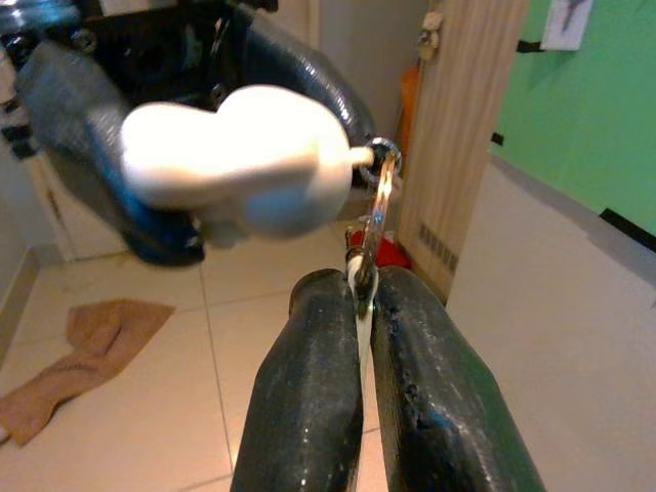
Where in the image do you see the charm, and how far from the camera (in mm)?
(241, 163), 64 mm

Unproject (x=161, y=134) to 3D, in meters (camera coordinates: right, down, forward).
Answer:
(-0.025, -0.016, 0.063)

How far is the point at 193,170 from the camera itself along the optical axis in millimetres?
62

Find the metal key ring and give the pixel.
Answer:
(381,194)

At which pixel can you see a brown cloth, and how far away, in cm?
(87, 355), 110.3 cm

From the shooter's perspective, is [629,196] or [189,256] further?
[629,196]

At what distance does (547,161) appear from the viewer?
617 mm

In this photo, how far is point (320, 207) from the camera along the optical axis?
0.071 m

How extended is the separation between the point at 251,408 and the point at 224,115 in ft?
0.156

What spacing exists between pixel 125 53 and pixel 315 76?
0.061 m

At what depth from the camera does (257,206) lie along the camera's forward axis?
0.228ft

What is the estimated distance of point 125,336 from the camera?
1.175m

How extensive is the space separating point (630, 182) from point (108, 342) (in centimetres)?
122.0

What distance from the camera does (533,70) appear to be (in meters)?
0.613

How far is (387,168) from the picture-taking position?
0.083 m

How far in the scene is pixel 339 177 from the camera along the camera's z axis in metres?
0.072

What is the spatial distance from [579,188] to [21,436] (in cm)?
119.5

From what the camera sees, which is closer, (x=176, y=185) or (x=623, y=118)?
(x=176, y=185)

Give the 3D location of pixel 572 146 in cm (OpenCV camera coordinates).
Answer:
(34.3, -13.2, 57.1)

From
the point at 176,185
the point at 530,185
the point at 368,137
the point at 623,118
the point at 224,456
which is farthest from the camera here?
the point at 224,456
